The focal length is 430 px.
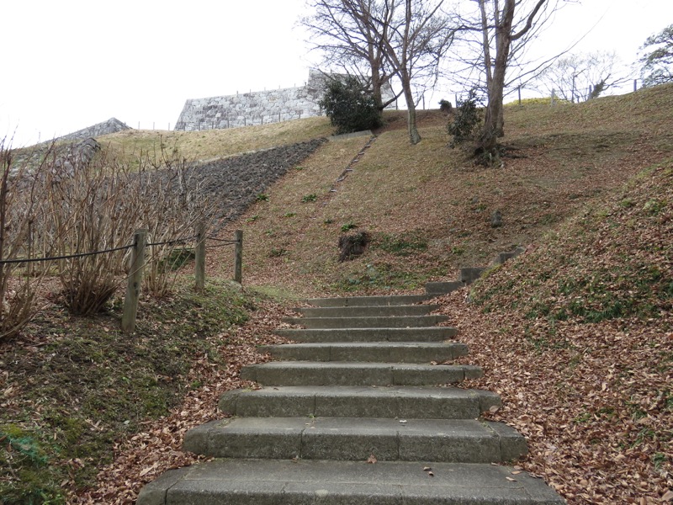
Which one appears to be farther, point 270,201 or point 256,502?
point 270,201

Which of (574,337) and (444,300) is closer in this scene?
(574,337)

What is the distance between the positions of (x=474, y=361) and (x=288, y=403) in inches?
81.1

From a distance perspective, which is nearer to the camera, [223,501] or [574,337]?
[223,501]

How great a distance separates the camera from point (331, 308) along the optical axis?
268 inches

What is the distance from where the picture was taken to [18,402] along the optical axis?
297 cm

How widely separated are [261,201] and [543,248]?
1132 cm

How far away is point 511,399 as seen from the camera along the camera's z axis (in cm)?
381

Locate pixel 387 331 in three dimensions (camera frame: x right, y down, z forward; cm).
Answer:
(65, 100, 547)

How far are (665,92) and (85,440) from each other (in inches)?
896

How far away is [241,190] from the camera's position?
55.1ft

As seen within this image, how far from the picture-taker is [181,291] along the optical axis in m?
5.69

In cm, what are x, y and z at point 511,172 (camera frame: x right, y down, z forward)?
(500, -227, 1227)

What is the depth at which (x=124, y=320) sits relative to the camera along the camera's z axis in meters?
4.21

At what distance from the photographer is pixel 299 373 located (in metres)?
4.39

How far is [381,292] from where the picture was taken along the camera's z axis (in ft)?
27.4

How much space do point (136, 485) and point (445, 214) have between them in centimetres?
946

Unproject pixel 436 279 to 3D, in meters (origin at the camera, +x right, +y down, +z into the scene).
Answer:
(1.95, 0.52, 8.41)

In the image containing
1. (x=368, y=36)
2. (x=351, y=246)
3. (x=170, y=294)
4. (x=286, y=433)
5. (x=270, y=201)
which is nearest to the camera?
(x=286, y=433)

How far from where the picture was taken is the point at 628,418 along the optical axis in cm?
317

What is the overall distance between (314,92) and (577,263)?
98.1 feet

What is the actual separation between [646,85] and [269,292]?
24.9m

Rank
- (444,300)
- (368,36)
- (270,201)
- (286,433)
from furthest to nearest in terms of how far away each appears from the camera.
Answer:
(368,36)
(270,201)
(444,300)
(286,433)
